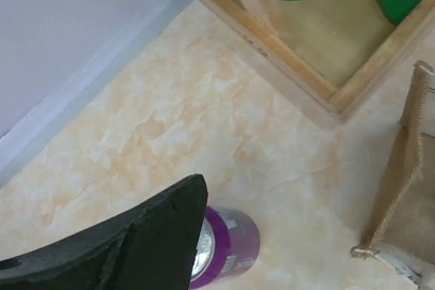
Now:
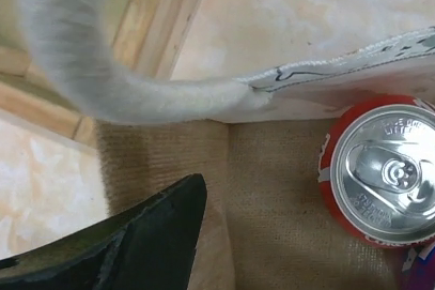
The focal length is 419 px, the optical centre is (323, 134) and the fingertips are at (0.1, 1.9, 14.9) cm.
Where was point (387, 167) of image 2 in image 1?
out of view
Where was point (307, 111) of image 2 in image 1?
out of view
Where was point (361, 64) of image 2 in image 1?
out of view
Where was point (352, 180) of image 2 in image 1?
out of view
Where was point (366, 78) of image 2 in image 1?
out of view
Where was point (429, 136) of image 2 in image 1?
out of view
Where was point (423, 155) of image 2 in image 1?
out of view
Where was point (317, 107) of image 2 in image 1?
out of view
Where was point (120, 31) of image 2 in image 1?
[377, 49]
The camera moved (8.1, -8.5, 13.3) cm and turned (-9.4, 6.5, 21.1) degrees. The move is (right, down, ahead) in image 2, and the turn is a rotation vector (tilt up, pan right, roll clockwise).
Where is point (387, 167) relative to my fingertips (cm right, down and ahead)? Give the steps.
Match in image 1: out of view, so can't triangulate
Depth by eye: about 16.2 cm
Right of the camera = (x - centre x) * depth / focal length = (387 - 323) * 16.2 / 419 = 2.5 cm
Down from the camera = (y - centre y) * depth / focal length = (167 - 134) * 16.2 / 419 = 1.3 cm
From the fingertips = (right, down, depth) - fingertips = (2.5, 1.3, 16.2) - (0.1, 1.9, 14.9) = (2.4, -0.6, 1.3) cm
Between the fingers? maybe
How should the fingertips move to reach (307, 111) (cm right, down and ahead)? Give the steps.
Match in image 1: out of view, so can't triangulate
Depth by eye: about 25.4 cm
Right of the camera = (x - centre x) * depth / focal length = (307 - 323) * 25.4 / 419 = -1.0 cm
Down from the camera = (y - centre y) * depth / focal length = (111 - 134) * 25.4 / 419 = -1.4 cm
From the fingertips = (right, down, depth) - fingertips = (-1.0, -1.4, 25.4) - (0.1, 1.9, 14.9) = (-1.1, -3.3, 10.5) cm
Between the fingers? no
